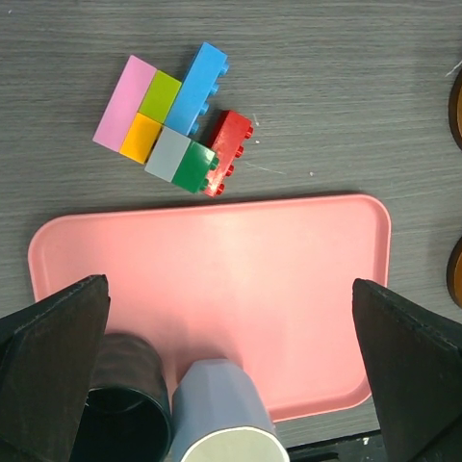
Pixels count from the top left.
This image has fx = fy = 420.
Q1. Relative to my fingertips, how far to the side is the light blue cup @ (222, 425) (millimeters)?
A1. left by 6mm

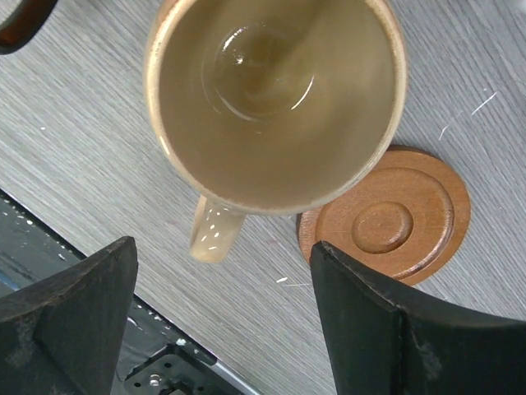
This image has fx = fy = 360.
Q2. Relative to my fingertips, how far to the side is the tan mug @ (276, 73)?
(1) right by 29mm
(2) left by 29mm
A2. 1

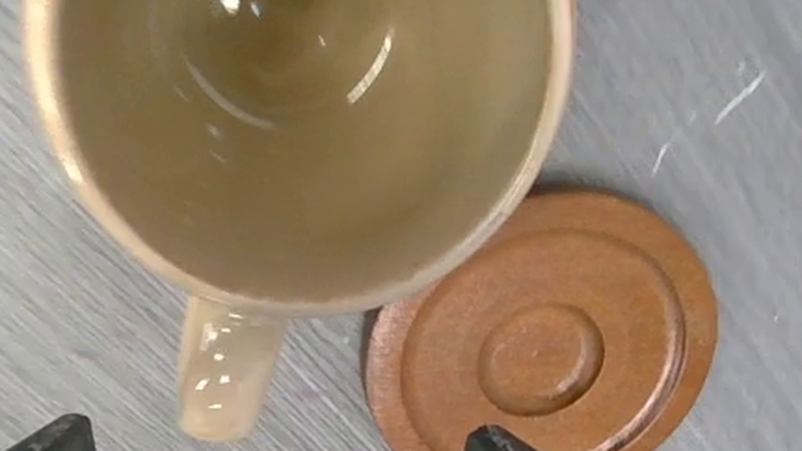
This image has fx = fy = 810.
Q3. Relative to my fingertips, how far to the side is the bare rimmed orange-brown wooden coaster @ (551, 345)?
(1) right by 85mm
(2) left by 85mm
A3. 1

